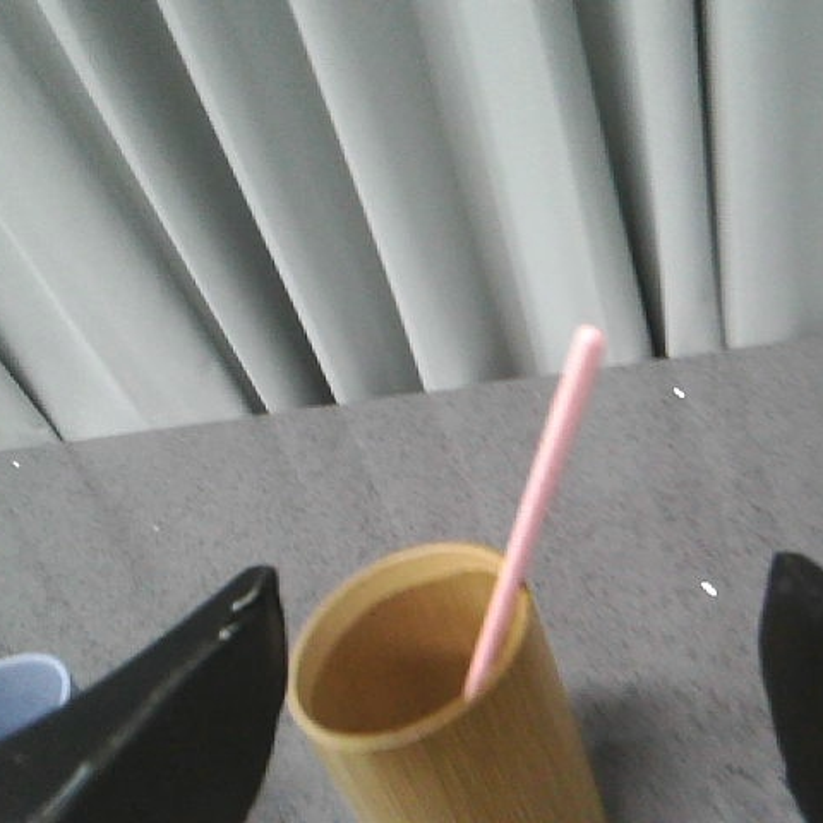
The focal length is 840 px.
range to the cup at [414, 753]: 24 cm.
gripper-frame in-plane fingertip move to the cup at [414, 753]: 3 cm left, 11 cm down.
